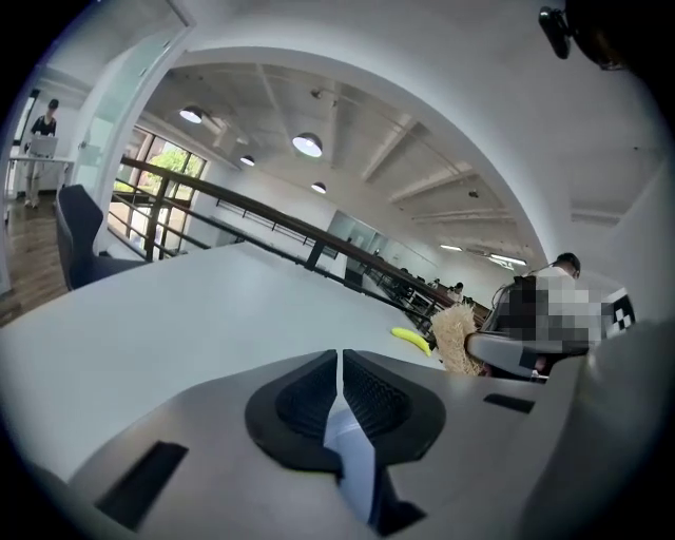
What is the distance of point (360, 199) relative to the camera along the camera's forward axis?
6.110 metres

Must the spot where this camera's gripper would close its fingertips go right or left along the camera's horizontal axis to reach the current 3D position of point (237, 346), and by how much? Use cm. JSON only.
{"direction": "left", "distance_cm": 18.5}

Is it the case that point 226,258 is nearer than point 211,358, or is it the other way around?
point 211,358

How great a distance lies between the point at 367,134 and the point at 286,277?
14.981 feet

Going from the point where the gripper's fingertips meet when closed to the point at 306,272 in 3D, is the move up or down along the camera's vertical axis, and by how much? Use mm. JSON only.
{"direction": "up", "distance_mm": 53}

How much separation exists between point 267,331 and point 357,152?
5.558 metres

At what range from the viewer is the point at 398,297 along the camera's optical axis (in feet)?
14.986

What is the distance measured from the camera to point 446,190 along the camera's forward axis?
11.857 ft

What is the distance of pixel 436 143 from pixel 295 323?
160.39 inches

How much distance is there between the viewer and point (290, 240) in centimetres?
651.7

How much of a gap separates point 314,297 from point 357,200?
6.370 meters

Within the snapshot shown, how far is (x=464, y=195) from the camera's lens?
3.325m

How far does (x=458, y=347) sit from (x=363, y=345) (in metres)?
0.334

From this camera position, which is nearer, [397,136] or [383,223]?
[397,136]

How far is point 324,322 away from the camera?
46.6cm

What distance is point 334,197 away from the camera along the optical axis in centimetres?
608.9

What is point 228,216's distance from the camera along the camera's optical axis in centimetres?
540.4

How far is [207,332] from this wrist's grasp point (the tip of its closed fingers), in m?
0.272

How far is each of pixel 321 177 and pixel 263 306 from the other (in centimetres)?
658.0

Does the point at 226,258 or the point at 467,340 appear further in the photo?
the point at 226,258

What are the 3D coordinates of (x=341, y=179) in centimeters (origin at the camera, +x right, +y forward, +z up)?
(15.9, 577.5, 367.4)

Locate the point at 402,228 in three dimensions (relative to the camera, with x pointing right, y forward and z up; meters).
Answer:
(2.776, 6.377, 1.887)

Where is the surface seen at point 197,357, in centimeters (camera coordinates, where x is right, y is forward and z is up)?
(-21.2, 17.9, -12.9)

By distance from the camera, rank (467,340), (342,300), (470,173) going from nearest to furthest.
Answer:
(467,340) → (342,300) → (470,173)

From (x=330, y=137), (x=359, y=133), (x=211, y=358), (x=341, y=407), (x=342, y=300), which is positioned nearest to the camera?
(x=211, y=358)

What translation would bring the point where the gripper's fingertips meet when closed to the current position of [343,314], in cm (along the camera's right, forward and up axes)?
(1.5, 46.5, -10.3)

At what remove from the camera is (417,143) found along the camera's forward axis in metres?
2.845
